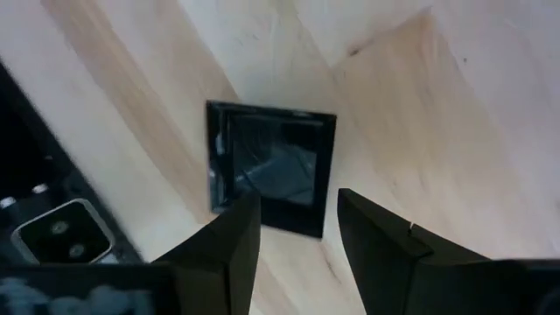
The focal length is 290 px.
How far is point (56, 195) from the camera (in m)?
0.190
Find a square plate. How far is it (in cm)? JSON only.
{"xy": [272, 168], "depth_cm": 14.7}
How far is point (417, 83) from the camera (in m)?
0.116
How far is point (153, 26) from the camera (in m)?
0.148
